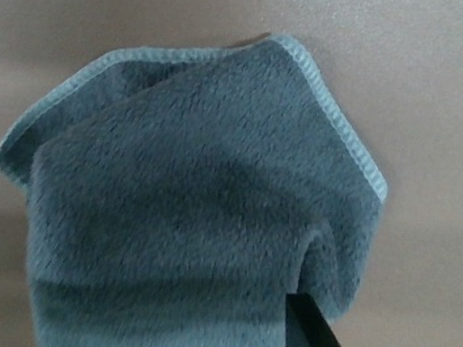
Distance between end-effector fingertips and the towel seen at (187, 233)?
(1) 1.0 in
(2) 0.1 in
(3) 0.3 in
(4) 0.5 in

1

